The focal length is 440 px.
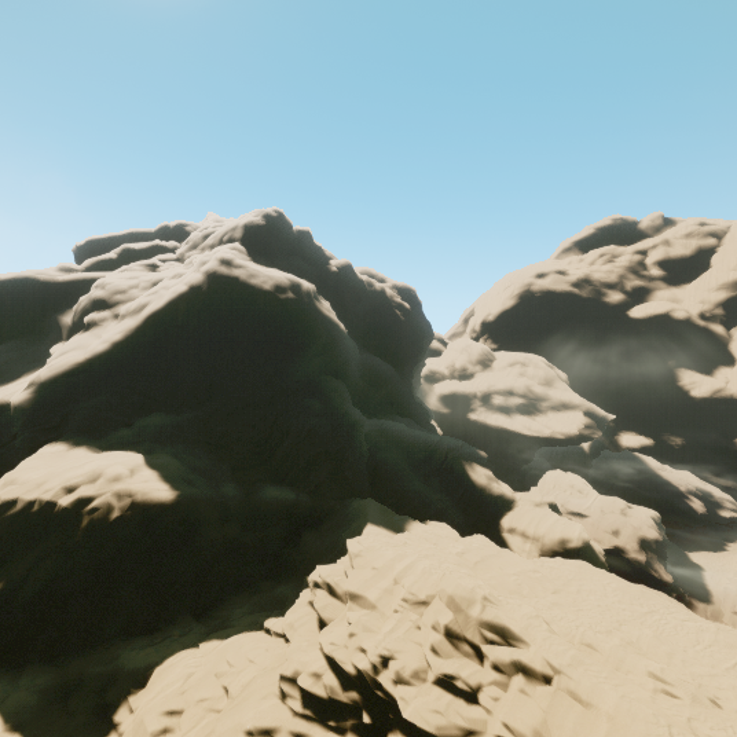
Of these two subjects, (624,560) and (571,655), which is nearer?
(571,655)

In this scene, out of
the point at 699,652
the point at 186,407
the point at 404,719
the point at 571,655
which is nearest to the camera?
the point at 404,719

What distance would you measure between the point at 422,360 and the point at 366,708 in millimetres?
52183

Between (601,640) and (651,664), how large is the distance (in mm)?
1561

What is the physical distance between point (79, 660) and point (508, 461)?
2866 inches

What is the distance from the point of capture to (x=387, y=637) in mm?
15435

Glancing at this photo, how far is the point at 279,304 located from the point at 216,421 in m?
10.9

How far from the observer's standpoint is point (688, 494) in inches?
2648

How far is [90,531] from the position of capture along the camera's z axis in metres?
18.9

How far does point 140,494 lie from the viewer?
21037mm

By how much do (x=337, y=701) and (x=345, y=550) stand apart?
8.87 meters

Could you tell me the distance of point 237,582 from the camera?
23.4 metres

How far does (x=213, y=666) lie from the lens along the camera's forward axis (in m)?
16.5

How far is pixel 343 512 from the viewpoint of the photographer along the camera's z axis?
1127 inches

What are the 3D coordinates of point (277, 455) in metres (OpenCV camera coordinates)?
(-6.54, 6.16, 31.12)

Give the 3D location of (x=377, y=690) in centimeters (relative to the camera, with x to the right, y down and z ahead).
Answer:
(25, 1017, 1415)

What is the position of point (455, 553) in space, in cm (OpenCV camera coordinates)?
(452, 967, 2349)

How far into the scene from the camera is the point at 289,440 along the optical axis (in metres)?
31.6

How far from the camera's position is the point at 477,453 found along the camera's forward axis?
4415cm

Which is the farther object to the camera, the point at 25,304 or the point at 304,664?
the point at 25,304

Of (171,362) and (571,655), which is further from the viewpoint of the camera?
(171,362)

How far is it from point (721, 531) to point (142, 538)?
247 ft

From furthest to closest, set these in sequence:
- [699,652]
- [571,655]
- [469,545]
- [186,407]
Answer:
[186,407], [469,545], [699,652], [571,655]
